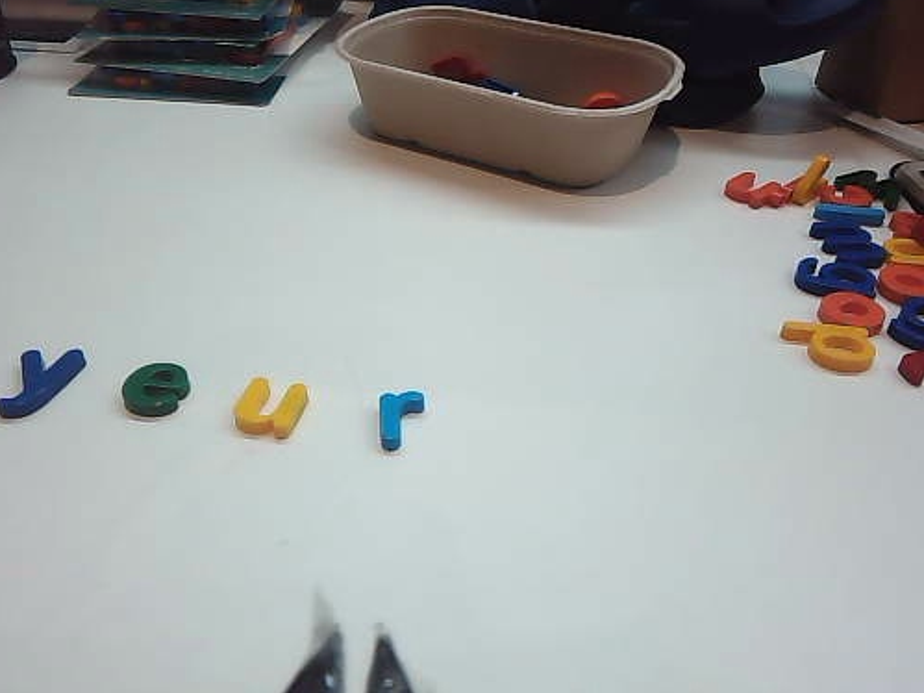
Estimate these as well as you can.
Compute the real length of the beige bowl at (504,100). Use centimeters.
16.4
